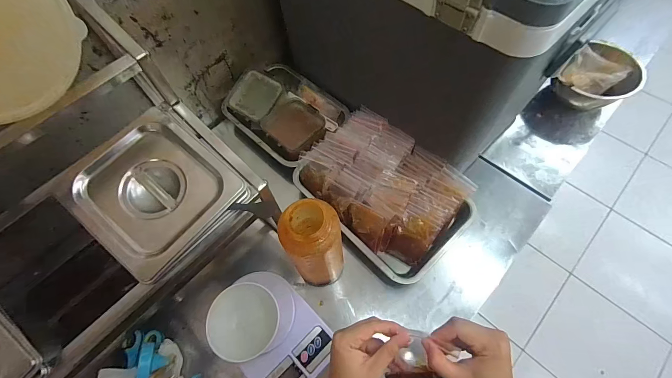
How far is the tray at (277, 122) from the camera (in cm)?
68.5
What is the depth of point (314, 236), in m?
0.439
